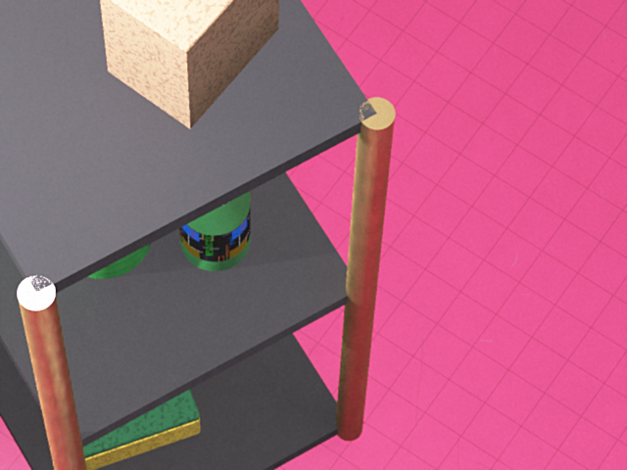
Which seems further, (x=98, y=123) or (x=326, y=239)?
(x=326, y=239)

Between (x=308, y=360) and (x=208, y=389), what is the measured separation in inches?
2.96

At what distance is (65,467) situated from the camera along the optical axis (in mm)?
1644

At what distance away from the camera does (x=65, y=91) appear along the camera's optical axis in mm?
1467

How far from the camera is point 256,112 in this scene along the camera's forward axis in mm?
1464

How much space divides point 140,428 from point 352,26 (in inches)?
15.03

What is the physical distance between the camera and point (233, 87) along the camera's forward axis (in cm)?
147.0

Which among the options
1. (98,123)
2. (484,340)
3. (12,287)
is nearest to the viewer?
(98,123)

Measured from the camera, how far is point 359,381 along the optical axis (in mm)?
1811

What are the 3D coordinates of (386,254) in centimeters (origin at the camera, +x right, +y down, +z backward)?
(5.4, 1.4, -198.0)

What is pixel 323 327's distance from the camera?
195.5 centimetres

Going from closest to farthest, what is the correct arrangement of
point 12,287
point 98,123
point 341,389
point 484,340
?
point 98,123, point 12,287, point 341,389, point 484,340

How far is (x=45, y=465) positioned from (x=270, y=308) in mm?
292

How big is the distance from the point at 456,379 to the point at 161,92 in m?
0.560

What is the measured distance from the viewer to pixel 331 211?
1.993 meters

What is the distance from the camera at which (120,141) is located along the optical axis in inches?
57.29

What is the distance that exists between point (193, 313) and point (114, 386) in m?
0.069

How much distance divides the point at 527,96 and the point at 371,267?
0.438 m

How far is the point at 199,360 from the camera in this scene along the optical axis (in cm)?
166.6

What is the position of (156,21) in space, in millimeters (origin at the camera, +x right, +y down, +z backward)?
(-81, -111, -1384)

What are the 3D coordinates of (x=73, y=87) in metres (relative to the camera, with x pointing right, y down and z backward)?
(-0.132, -0.081, -1.468)

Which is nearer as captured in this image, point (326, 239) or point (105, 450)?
point (326, 239)

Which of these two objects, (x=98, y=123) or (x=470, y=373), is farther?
(x=470, y=373)
